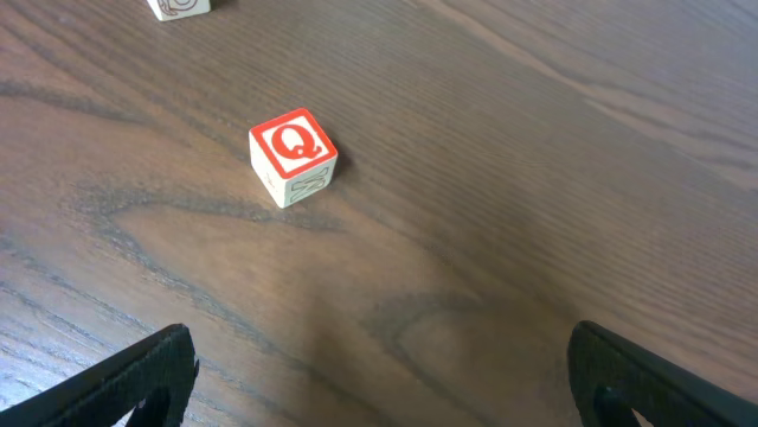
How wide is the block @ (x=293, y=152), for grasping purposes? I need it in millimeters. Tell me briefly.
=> Close to 37 millimetres.
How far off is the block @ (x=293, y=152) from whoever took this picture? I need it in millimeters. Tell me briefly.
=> Looks like 171 millimetres.
